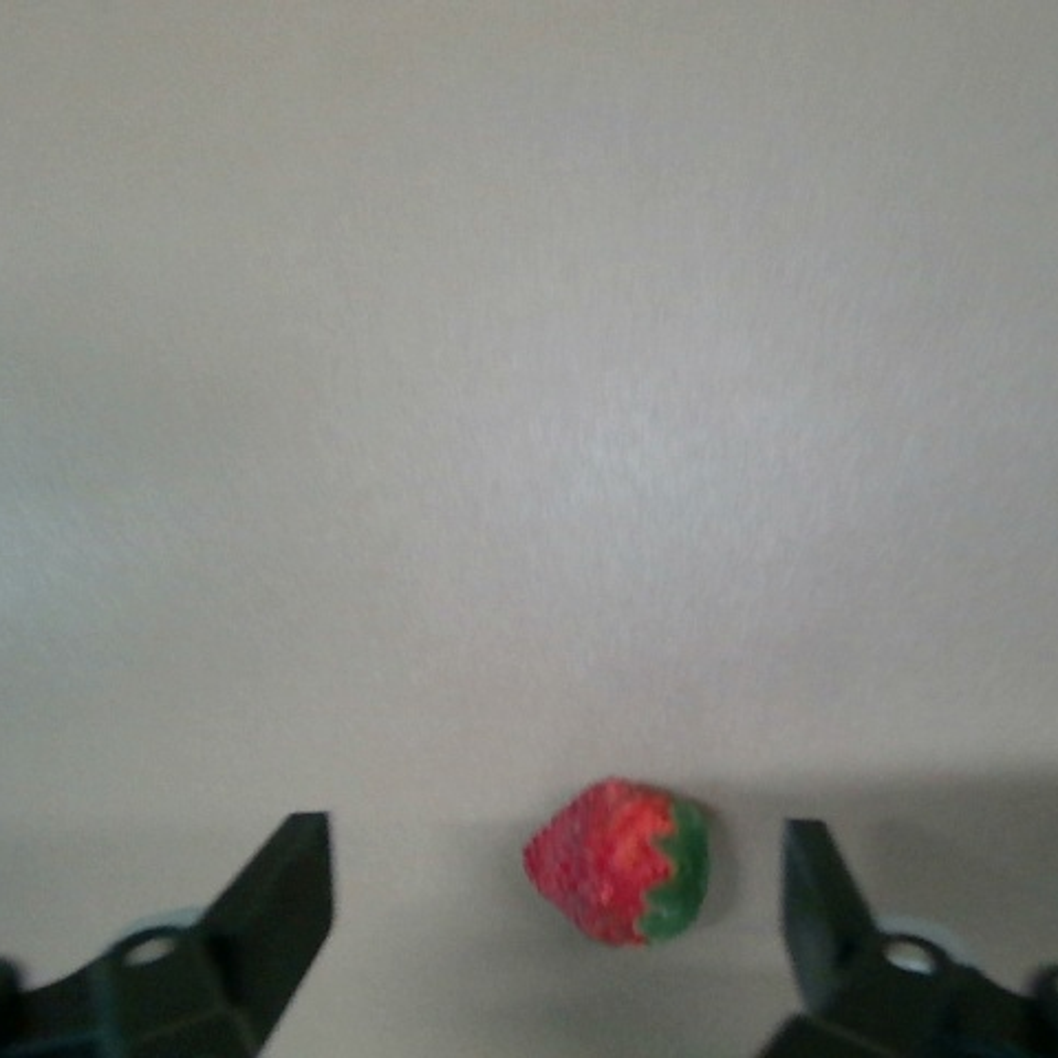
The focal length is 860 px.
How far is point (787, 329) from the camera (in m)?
0.192
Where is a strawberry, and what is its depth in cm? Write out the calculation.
Pixel: (618, 858)
Opposite edges: (571, 802), (691, 922)
Size in pixels = √((691 − 571)² + (922 − 802)²) = 170 px
Physical size ≈ 3.5 cm
Depth = focal length × physical size / size in pixels = 860 × 3.5 / 170 = 17.7 cm
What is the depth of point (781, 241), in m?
0.194
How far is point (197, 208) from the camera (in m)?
0.238
